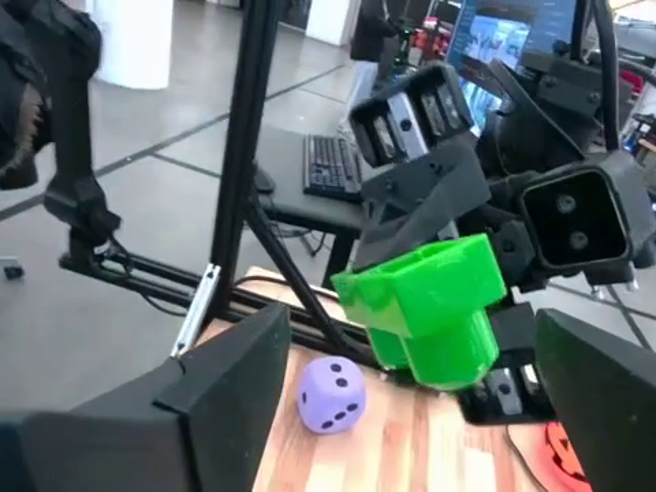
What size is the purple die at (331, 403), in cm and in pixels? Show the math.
Actual span ≈ 10.3 cm
Opposite edges: (331, 357), (331, 432)
Span in the image = 432 - 357 = 75 px
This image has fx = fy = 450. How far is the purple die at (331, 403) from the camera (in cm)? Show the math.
Distance from the camera = focal length * actual span / span in the image = 450 * 10.3 / 75 = 61.8 cm
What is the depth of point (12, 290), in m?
1.771
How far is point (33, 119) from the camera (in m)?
1.336
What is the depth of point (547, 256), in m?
0.225
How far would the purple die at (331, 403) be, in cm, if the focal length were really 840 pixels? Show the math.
Distance from the camera = focal length * actual span / span in the image = 840 * 10.3 / 75 = 115.4 cm
